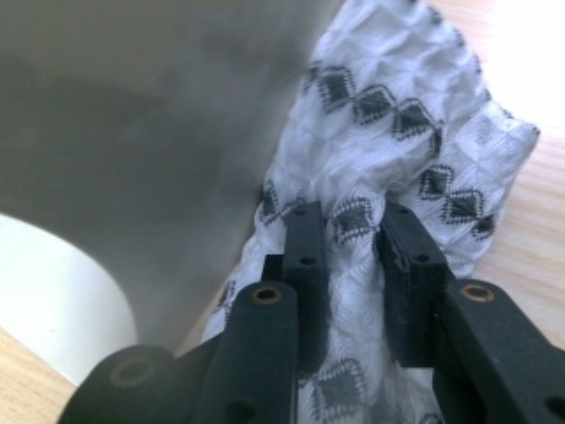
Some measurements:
What is the distance between the camera and the cloth at (399, 151)? Tell me briefly. About 3.5in.
Length of the straight line joining the cloth at (399, 151) and the spot at pixel (27, 391)? Answer in a sentence. It's about 4.7in.
Range to the spot at pixel (297, 255)? Answer in a sentence. I'd estimate 3.0in.
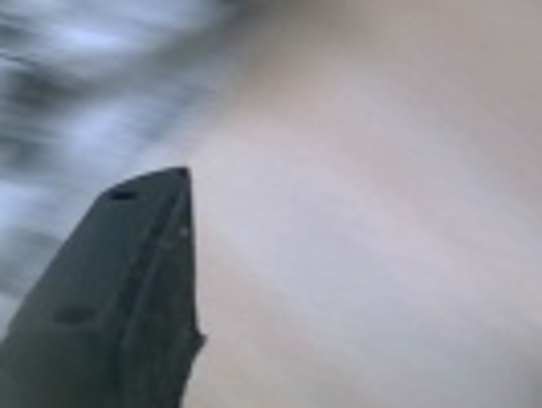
What is the distance between the camera and the spot at pixel (230, 87)? Tell me briefly. About 6.2in.
Length of the straight line joining the spot at pixel (279, 34) and the spot at pixel (372, 189)? Answer in a sentence. It's about 1.4in.
Range to the spot at pixel (372, 189)? Answer in a sentence. I'd estimate 5.7in.
